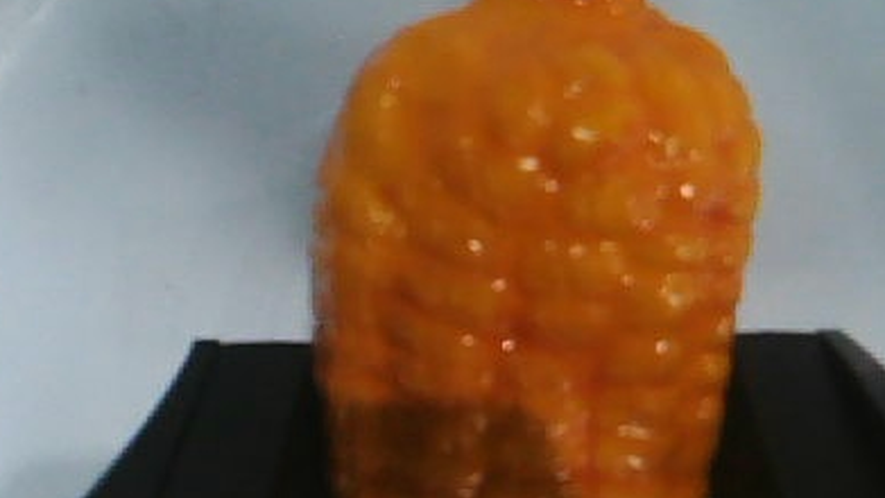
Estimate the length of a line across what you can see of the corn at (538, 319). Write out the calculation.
Actual size: about 3.8 cm
Edge pixels: (320, 319), (732, 319)
Size in the image = 732 - 320 = 412 px
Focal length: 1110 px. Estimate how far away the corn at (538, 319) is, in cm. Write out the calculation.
Distance = focal length * actual size / size in the image = 1110 * 3.8 / 412 = 10.2 cm
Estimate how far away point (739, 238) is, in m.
0.102
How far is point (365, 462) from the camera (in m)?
0.102
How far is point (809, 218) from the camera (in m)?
0.149
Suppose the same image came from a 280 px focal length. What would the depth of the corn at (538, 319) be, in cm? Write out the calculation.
Distance = focal length * actual size / size in the image = 280 * 3.8 / 412 = 2.6 cm
